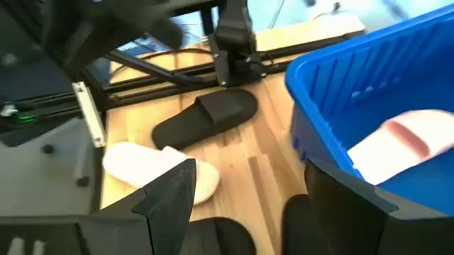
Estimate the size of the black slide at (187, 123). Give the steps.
Actual size ≈ 25.7 cm
Edges: (152, 138), (254, 96)
Size in pixels = √((254 - 152)² + (138 - 96)²) = 110 px
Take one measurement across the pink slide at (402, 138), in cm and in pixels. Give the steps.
Actual size ≈ 9.4 cm
Edges: (393, 118), (415, 164)
Size in pixels = √((415 - 393)² + (164 - 118)²) = 51 px
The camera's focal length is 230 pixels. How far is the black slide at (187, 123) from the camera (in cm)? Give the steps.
Depth = focal length · actual size / size in pixels = 230 · 25.7 / 110 = 53.7 cm
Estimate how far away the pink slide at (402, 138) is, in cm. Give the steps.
Depth = focal length · actual size / size in pixels = 230 · 9.4 / 51 = 42.4 cm
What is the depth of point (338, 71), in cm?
40.0
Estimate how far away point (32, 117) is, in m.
0.583
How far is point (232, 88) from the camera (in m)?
0.599
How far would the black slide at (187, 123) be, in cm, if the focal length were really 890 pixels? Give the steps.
Depth = focal length · actual size / size in pixels = 890 · 25.7 / 110 = 207.9 cm
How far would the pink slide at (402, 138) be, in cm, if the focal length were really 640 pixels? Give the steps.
Depth = focal length · actual size / size in pixels = 640 · 9.4 / 51 = 118.0 cm
